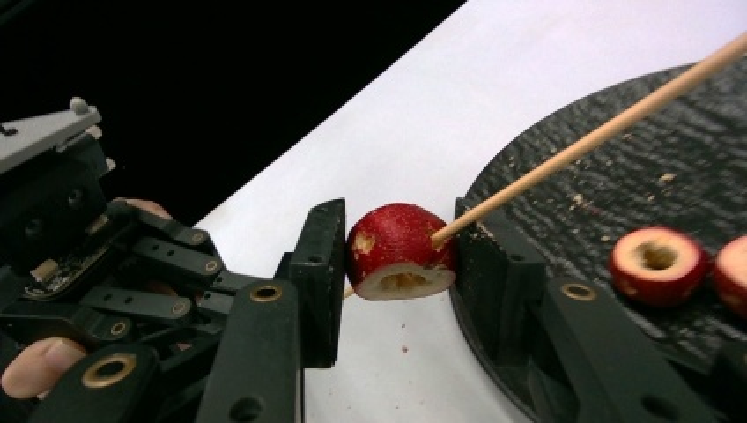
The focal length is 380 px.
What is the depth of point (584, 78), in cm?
28.6
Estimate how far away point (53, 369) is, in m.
0.173
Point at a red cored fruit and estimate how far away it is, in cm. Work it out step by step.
Location: (397, 268)
Endpoints: (347, 251), (455, 251)
Size in pixels = 455 - 347 = 108 px
Real size ≈ 2.6 cm
Depth = focal length * real size / size in pixels = 380 * 2.6 / 108 = 9.1 cm
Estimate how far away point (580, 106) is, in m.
0.228
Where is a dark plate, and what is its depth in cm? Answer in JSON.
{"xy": [663, 177], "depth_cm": 18.2}
